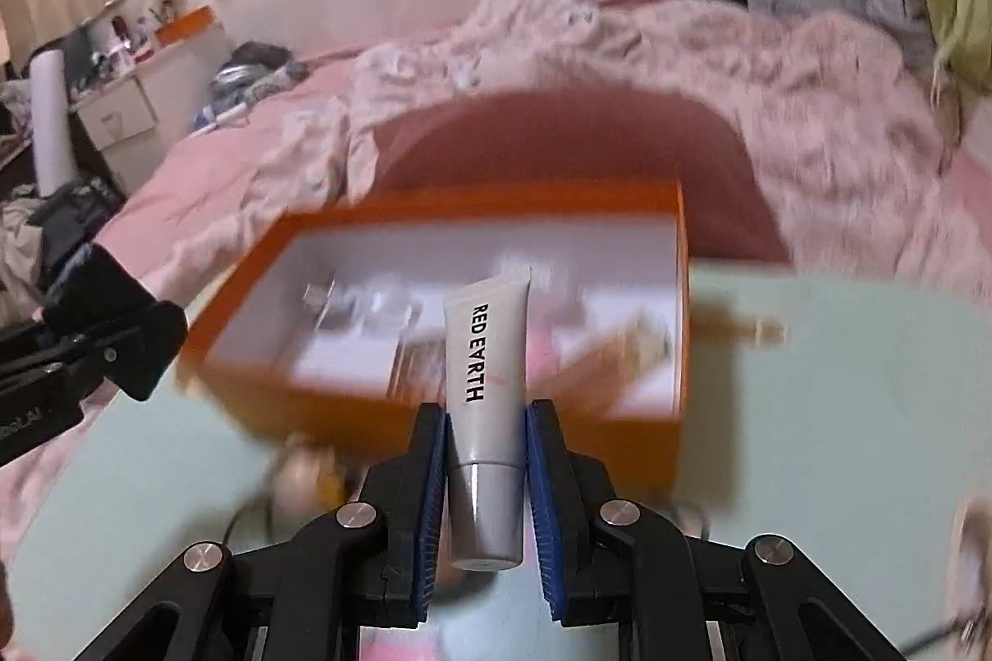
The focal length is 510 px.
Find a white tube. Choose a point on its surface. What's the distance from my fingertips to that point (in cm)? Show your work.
Where the fingertips would meet: pixel (488, 425), depth ≈ 12.9 cm
White tube: pixel (482, 315), depth ≈ 12.4 cm
Forward = object depth - fingertip depth = 12.4 - 12.9 = -0.5 cm
Right of the fingertips ≈ -0.1 cm
Down from the fingertips ≈ -2.9 cm
Straight-line distance = √(forward² + right² + down²) = √((-0.5)² + (-0.1)² + (-2.9)²) = 2.9 cm
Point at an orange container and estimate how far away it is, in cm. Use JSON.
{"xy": [263, 396], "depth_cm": 20.9}
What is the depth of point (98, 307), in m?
0.145
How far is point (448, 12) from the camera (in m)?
1.221
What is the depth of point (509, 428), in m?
0.104
